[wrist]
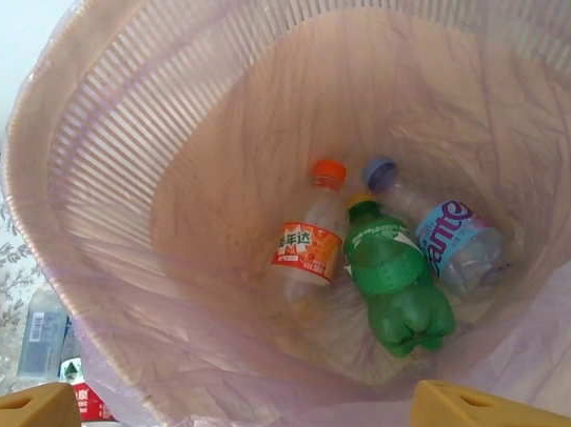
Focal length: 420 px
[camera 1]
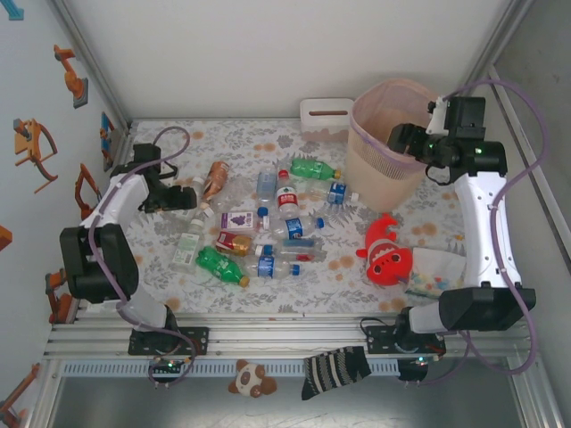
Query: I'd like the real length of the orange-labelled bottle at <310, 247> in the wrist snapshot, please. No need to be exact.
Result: About 6 inches.
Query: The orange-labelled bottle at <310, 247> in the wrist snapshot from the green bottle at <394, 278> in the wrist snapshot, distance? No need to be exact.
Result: About 3 inches.
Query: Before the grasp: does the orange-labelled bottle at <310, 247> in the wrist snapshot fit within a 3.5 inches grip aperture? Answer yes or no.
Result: Yes.
